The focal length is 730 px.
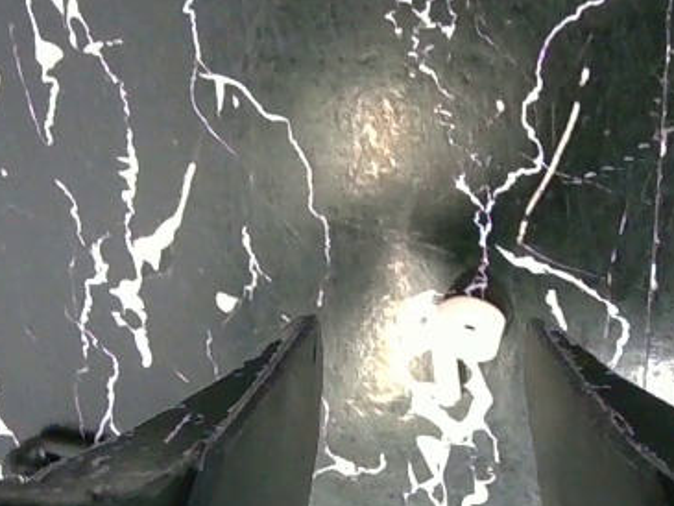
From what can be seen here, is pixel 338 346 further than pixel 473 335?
Yes

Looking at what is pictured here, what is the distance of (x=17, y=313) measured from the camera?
234 millimetres

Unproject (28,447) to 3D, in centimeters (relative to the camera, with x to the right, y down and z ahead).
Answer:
(-9.7, 6.1, 24.1)

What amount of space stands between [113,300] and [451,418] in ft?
0.341

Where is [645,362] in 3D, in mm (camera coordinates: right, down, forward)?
(76, 27, 170)

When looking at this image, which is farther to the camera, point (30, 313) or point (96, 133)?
point (30, 313)

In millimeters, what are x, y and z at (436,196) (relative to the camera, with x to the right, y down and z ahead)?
(25, -14, 178)

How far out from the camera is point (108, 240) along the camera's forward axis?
215mm

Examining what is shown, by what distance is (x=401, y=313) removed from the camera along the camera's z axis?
0.189 metres

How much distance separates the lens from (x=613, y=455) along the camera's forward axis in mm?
77

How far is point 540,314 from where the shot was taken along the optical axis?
6.95 inches

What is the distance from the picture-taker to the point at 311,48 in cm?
17.9

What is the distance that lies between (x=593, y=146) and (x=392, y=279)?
61 millimetres

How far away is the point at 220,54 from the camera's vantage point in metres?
0.187

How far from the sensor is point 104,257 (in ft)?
0.714

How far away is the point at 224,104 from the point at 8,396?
0.126 m

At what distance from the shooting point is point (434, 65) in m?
0.169

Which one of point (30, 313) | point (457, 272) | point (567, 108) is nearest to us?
point (567, 108)

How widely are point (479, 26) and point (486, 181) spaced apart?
3.6 cm

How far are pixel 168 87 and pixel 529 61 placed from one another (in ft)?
0.308

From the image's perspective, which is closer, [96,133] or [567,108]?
[567,108]

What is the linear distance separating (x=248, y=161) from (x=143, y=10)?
0.154 ft

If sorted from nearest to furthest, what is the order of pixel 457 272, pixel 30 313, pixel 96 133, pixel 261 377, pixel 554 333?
pixel 261 377
pixel 554 333
pixel 457 272
pixel 96 133
pixel 30 313
